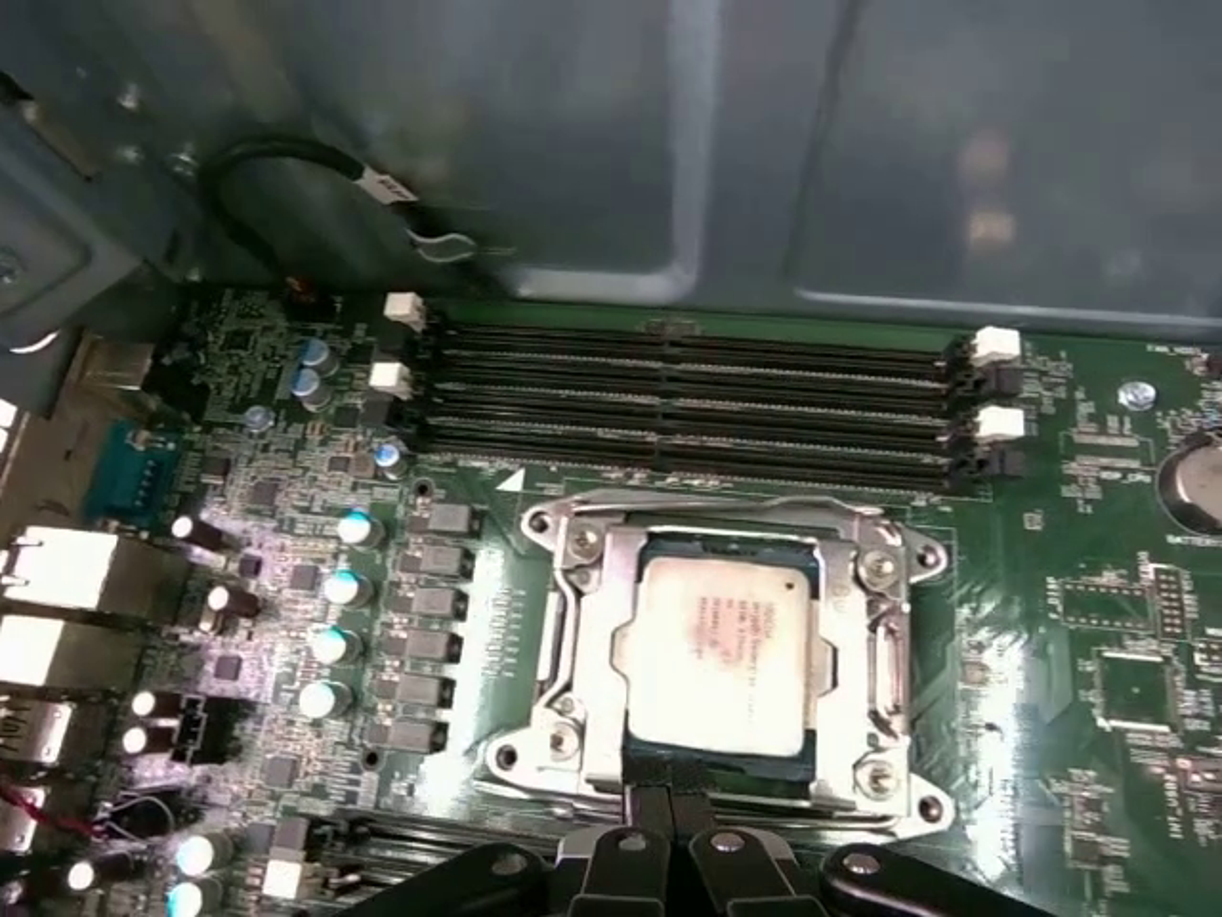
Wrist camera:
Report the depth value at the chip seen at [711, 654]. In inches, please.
6.7

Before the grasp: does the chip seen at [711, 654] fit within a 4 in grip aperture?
yes

